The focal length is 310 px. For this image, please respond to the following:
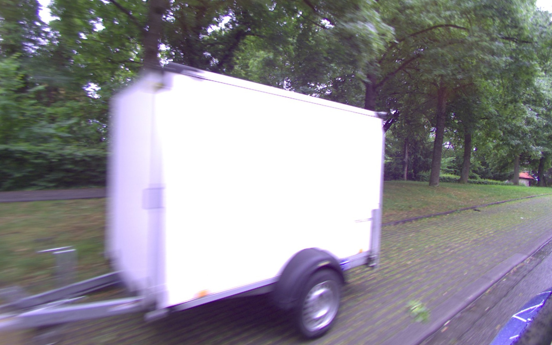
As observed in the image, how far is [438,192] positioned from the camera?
12.8 meters

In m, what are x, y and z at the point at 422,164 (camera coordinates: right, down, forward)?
(16.71, -0.87, 34.98)

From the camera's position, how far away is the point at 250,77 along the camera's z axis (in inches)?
89.0

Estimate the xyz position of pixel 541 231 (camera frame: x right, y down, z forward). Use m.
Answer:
(6.21, 1.33, 7.24)

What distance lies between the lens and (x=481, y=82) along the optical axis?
988 centimetres

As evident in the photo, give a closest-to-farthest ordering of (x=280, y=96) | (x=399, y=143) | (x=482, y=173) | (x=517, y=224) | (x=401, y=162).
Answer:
(x=280, y=96), (x=517, y=224), (x=399, y=143), (x=401, y=162), (x=482, y=173)

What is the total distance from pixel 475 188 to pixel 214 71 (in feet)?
58.8

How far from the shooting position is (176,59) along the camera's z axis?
1881 mm

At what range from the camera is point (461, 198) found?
1238 centimetres

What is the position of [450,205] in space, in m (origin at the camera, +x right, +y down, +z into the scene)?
(5.88, 1.05, 10.38)

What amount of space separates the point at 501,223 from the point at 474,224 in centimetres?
83

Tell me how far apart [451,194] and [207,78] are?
13440 millimetres

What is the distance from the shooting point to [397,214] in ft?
27.0

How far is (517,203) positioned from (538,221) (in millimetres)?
5505

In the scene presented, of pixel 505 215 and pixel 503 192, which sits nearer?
pixel 505 215

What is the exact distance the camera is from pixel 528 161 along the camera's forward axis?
39.1 meters

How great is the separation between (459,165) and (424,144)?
10356mm

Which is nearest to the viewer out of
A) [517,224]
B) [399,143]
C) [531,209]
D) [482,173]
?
[517,224]

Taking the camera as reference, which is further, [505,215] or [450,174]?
[450,174]

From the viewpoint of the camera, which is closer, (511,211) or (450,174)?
(511,211)

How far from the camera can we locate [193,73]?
2.05m

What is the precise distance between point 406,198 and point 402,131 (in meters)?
22.5

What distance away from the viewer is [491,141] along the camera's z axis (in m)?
24.0
